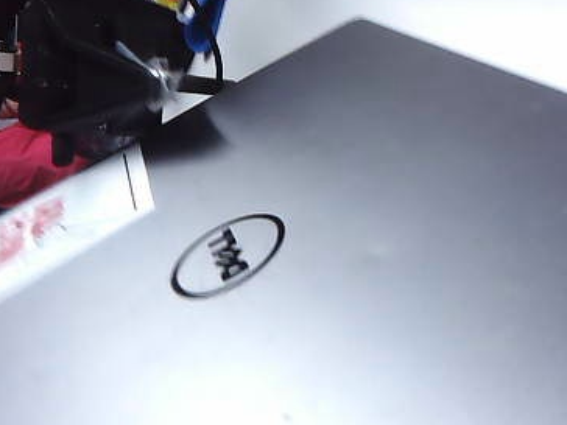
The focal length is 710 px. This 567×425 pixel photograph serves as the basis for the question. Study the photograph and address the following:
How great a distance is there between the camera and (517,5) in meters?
0.291

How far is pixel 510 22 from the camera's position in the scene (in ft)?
0.954

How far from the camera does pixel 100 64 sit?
0.319m

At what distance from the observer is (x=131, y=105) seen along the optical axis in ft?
1.058

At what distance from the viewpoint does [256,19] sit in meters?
0.597

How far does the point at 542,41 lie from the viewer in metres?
0.268
